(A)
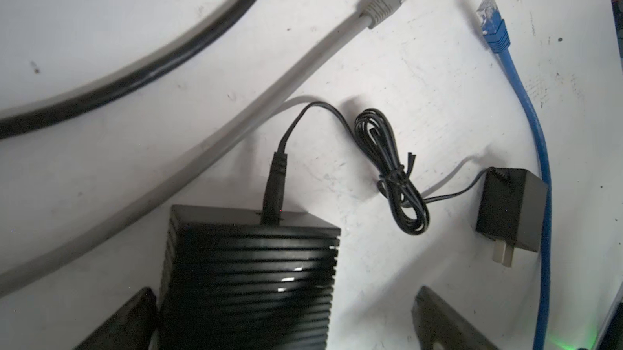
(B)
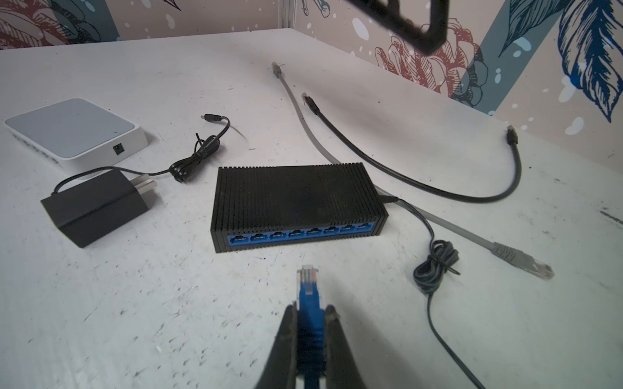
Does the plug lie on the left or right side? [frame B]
left
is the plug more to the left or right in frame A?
right
